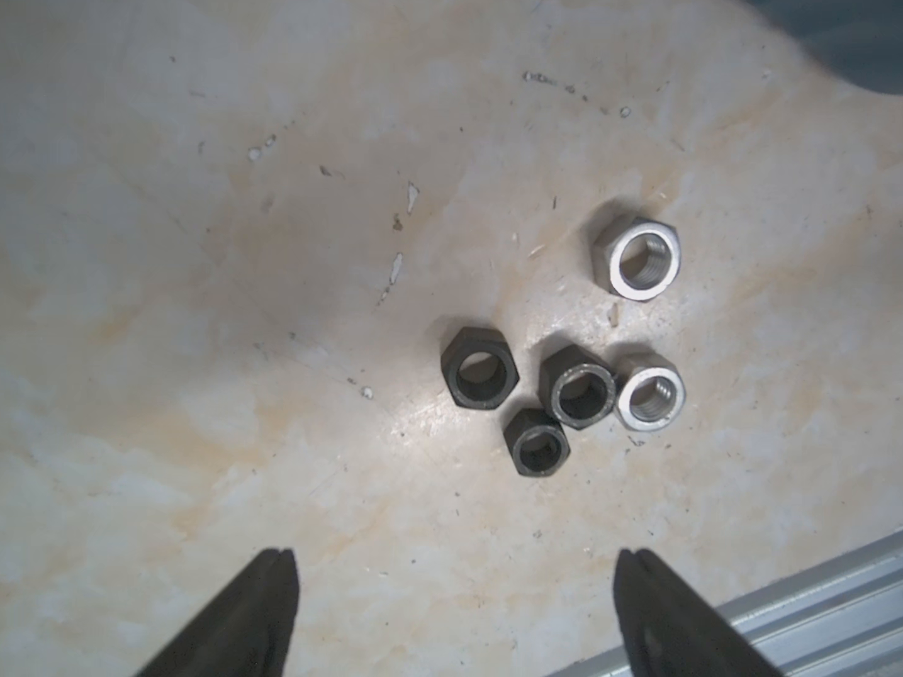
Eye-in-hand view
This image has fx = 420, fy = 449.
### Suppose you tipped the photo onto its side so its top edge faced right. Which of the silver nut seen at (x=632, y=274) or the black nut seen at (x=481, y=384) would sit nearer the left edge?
the black nut

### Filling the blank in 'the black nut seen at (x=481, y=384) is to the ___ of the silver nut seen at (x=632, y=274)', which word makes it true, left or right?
left

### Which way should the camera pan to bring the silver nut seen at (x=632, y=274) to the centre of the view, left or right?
right

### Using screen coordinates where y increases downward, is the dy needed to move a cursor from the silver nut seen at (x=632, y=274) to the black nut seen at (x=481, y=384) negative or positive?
positive

